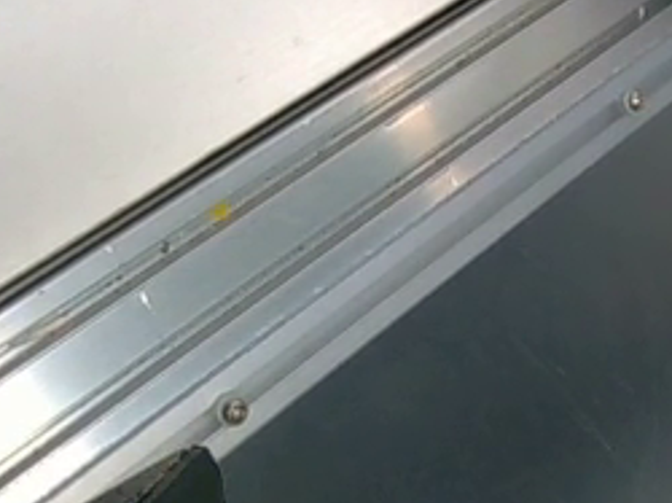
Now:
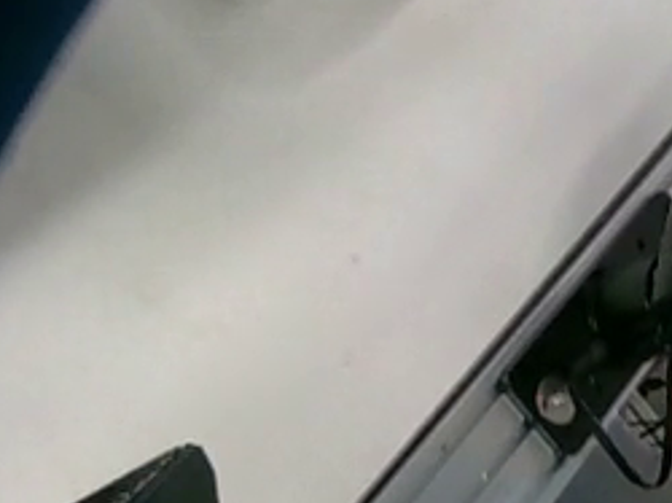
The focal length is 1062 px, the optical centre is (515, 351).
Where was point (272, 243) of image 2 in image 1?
out of view
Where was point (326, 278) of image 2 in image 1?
out of view
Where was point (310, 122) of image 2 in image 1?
out of view
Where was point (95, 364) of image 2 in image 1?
out of view
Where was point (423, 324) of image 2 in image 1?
out of view
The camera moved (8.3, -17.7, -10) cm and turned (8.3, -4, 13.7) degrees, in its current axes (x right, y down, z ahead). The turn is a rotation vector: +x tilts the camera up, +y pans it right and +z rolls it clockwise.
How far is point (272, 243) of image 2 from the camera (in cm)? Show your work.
Match in image 1: out of view, so can't triangulate
Depth ≈ 57.0 cm
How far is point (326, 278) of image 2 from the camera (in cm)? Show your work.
Match in image 1: out of view, so can't triangulate
Depth ≈ 58.6 cm
